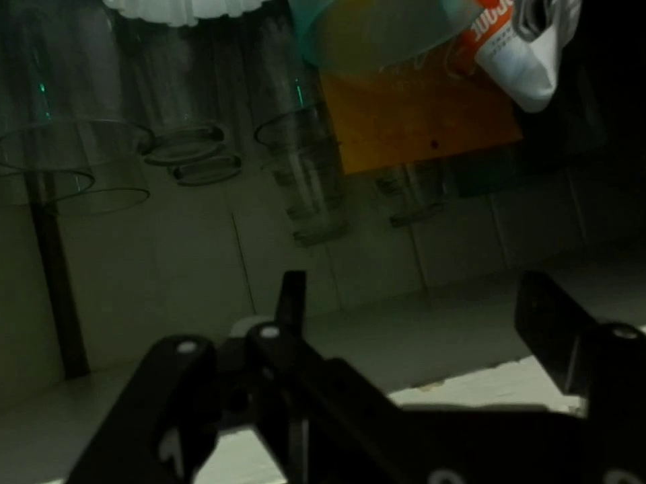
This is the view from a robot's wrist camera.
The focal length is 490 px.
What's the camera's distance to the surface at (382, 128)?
30 centimeters

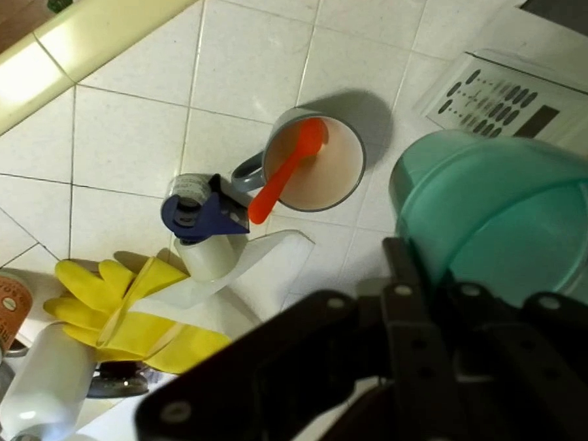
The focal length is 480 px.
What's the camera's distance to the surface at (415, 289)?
13 centimeters

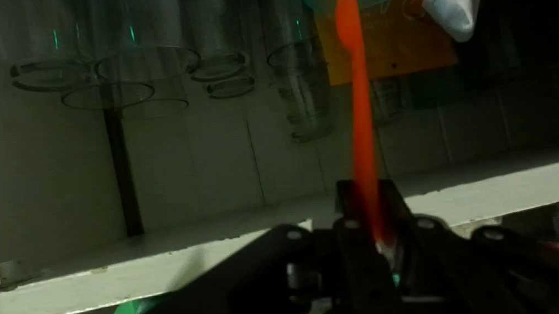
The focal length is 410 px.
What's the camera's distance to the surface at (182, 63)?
37 centimeters

